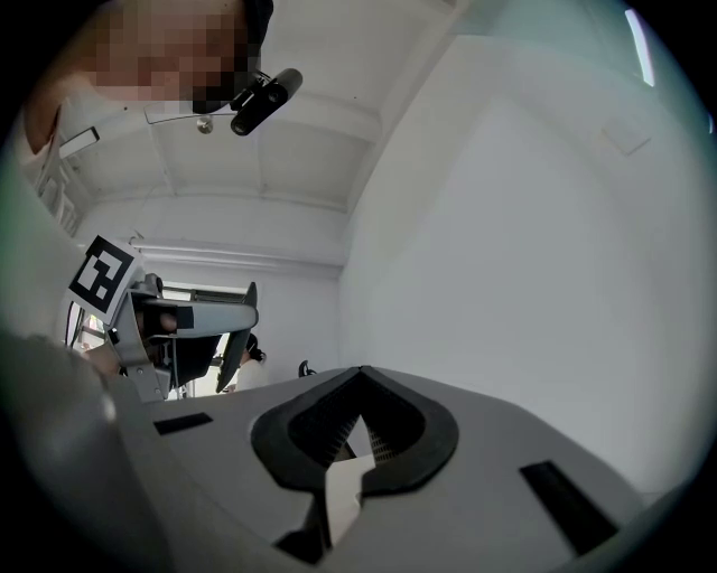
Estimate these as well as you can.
farther object (the surface at (217, 268) | the surface at (433, 238)) ... The surface at (217, 268).
measured depth of the surface at (279, 362) ... 1.617 m.
depth to the surface at (407, 240) ... 0.774 m.
camera-to-surface at (320, 203) distance ... 2.341 m.
the surface at (244, 375) depth ... 1.024 m.
the surface at (217, 268) / the surface at (320, 203) distance ... 1.666 m.
the surface at (401, 273) depth value ... 0.809 m.
